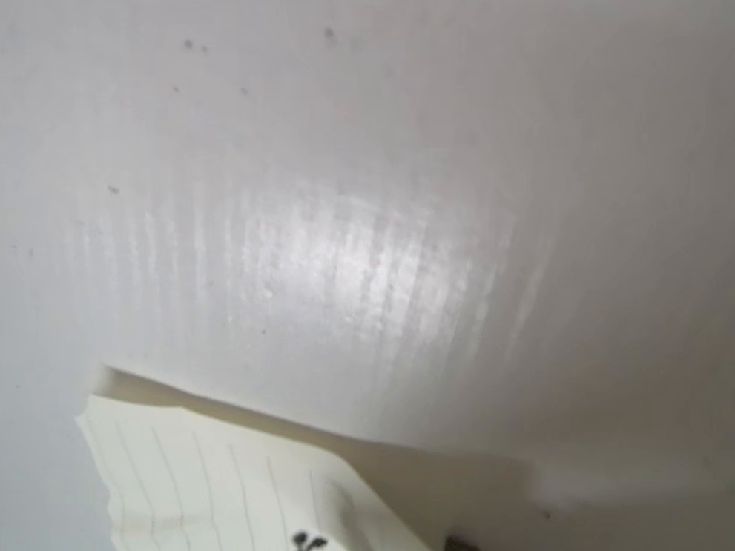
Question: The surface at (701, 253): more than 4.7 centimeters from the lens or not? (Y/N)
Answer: Y.

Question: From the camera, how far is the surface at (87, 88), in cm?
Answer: About 9.0 centimeters.

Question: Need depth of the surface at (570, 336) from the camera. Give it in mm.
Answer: About 72 millimeters.

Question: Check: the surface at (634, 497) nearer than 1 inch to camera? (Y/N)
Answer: N.

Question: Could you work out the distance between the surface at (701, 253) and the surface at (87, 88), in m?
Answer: About 0.100 meters.

